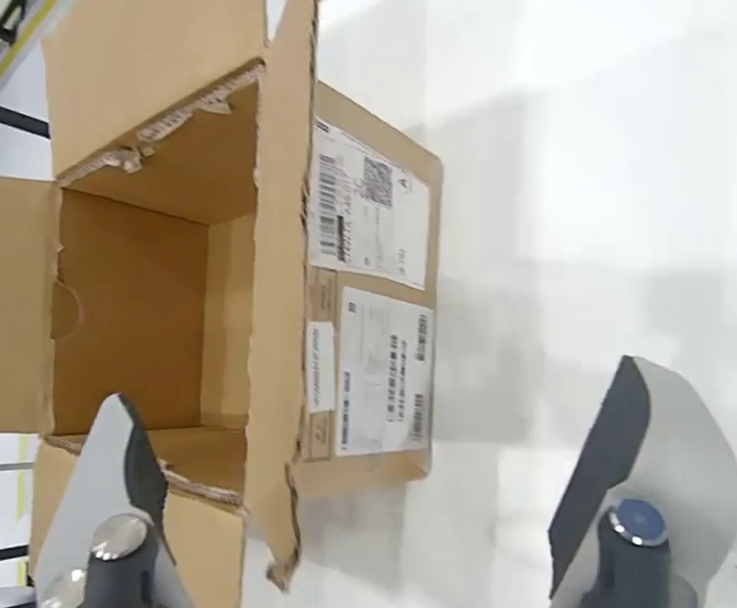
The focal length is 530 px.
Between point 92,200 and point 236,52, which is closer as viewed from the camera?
point 236,52

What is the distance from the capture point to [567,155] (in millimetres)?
325

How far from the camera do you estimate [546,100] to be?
33.8 centimetres

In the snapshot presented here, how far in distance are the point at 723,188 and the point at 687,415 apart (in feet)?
0.770

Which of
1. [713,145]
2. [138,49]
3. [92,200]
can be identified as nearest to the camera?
[713,145]

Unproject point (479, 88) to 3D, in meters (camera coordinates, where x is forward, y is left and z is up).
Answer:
(0.373, -0.076, 0.146)

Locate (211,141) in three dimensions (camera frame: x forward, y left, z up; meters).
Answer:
(0.374, 0.108, 0.108)

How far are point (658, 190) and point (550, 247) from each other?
2.69 inches

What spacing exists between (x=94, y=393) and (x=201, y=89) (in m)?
0.298

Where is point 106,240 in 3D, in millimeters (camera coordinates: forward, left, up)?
(497, 239, 53)

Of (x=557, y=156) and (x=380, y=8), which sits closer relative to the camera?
(x=557, y=156)

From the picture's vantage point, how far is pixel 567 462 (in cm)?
30.3

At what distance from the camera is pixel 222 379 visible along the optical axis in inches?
21.28

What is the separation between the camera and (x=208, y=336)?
55.9 centimetres

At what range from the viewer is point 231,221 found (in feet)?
1.824

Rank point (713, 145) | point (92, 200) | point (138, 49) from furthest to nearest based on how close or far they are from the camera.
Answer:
1. point (92, 200)
2. point (138, 49)
3. point (713, 145)

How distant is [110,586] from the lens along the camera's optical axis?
75 millimetres

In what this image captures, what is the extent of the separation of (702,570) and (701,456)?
1.7 cm

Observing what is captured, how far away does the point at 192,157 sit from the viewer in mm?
407

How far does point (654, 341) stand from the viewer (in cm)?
27.9

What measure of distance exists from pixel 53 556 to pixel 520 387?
286mm

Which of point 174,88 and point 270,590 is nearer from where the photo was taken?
point 174,88

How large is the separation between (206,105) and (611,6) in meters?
0.248
